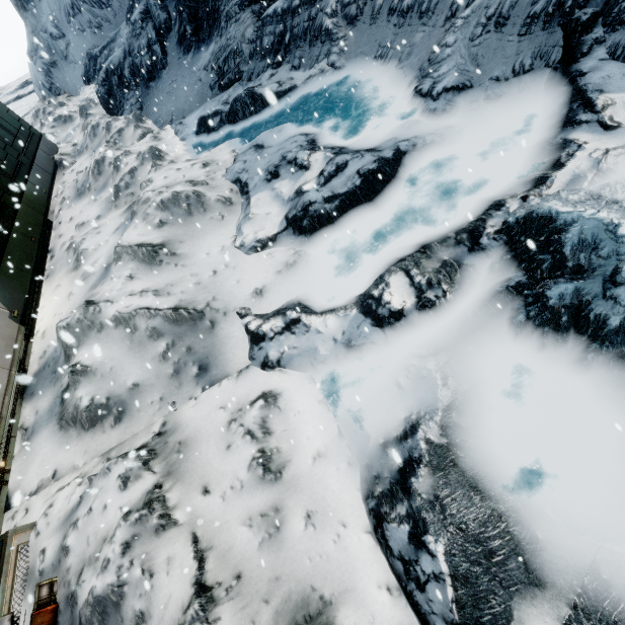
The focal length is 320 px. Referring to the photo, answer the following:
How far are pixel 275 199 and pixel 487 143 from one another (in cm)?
438

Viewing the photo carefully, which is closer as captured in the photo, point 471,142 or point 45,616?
point 45,616

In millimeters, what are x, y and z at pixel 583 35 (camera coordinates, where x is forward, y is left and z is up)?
(5189, -4369, 4446)

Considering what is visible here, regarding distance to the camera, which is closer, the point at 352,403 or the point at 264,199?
the point at 352,403

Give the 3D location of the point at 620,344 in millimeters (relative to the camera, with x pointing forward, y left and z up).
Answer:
(3403, -3270, -346)

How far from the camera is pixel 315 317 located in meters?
5.37

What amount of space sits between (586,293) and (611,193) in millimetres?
1664

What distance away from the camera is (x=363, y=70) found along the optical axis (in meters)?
8.58

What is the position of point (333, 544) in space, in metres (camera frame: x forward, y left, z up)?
(3.72, -0.25, -2.67)

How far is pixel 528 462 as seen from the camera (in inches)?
142

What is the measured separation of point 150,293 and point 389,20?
8.92 metres

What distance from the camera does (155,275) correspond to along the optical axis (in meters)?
7.25

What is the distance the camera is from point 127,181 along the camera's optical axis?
1051cm

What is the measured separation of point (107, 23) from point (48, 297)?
85.7 ft

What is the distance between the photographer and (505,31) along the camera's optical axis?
19.7 feet

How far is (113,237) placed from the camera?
8.99m

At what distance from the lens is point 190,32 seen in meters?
13.9

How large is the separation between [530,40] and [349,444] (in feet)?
24.7

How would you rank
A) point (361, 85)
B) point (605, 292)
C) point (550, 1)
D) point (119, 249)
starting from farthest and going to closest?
1. point (361, 85)
2. point (119, 249)
3. point (550, 1)
4. point (605, 292)

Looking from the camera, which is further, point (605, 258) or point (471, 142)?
point (471, 142)

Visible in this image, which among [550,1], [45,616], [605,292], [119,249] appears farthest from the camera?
[119,249]

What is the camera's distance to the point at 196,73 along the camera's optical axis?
13.5 metres

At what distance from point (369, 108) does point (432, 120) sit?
2.10 metres
